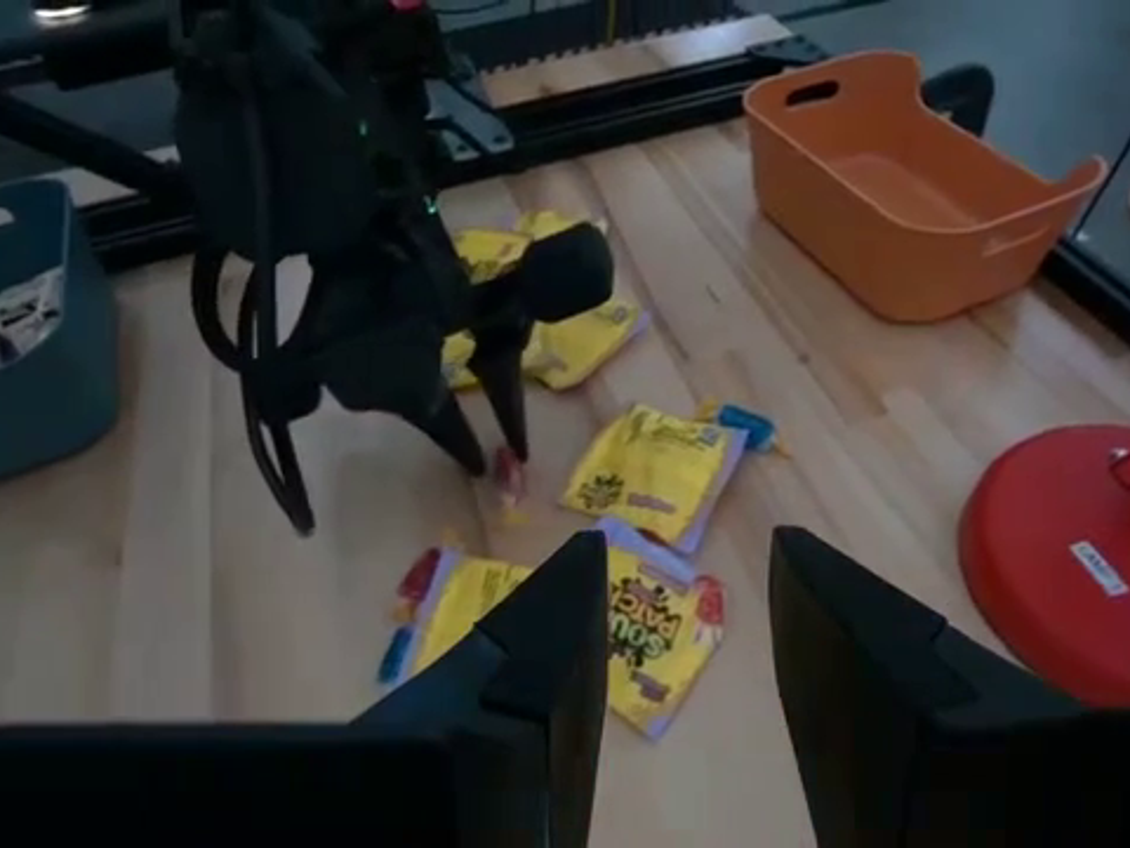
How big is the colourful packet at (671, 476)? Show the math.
Real span ≈ 7.3 cm
Endpoints: (595, 445), (717, 495)
Apparent span = sqrt((717 - 595)^2 + (495 - 445)^2) = 132 px
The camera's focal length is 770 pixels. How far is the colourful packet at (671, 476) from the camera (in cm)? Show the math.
Depth = focal length * real span / apparent span = 770 * 7.3 / 132 = 42.6 cm
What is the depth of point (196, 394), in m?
0.47
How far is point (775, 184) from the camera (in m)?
0.52
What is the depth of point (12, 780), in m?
0.04
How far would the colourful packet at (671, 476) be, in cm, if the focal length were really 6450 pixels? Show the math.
Depth = focal length * real span / apparent span = 6450 * 7.3 / 132 = 356.7 cm
